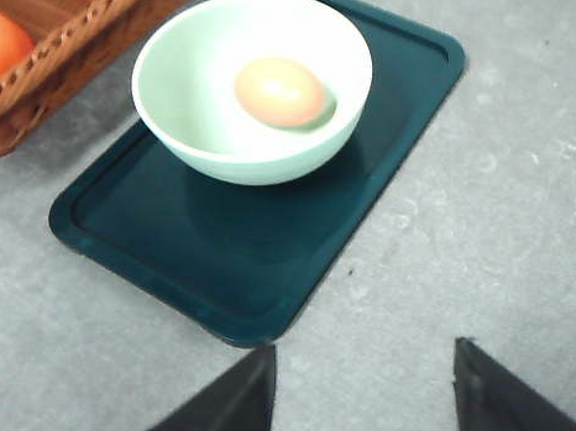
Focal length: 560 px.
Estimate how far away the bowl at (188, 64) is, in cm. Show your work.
Real size ≈ 13.2 cm
Opposite edges: (143, 48), (357, 119)
Apparent size = √((357 − 143)² + (119 − 48)²) = 225 px
Depth = focal length × real size / apparent size = 560 × 13.2 / 225 = 32.9 cm
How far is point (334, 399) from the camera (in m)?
0.29
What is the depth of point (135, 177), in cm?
35.3
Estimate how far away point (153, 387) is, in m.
0.29
